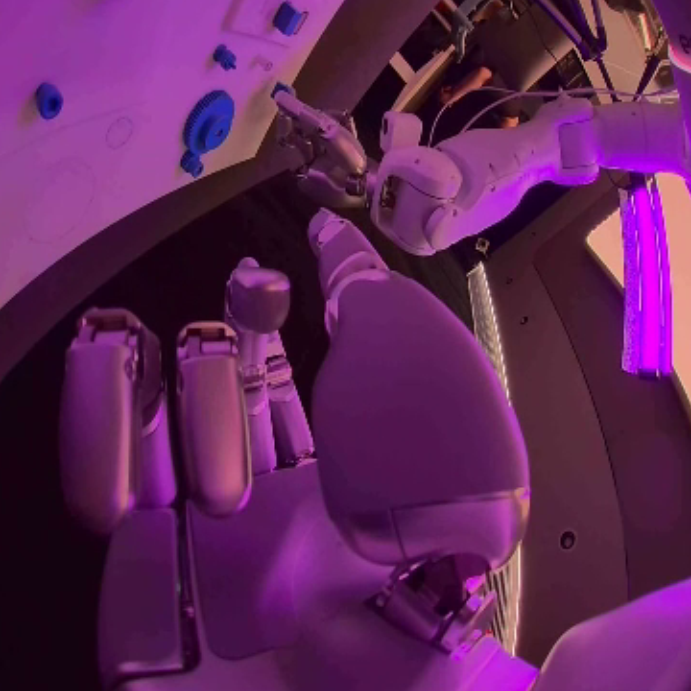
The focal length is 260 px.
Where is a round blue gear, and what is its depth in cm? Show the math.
Location: (210, 121)
Edges: (194, 153), (224, 93)
Size in pixels = sqrt((224 - 194)**2 + (153 - 93)**2) = 67 px
Physical size ~ 5.7 cm
Distance from the camera = focal length * physical size / size in pixels = 260 * 5.7 / 67 = 22.1 cm
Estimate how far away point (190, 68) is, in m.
0.16
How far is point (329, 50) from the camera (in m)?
0.31
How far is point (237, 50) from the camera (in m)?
0.18
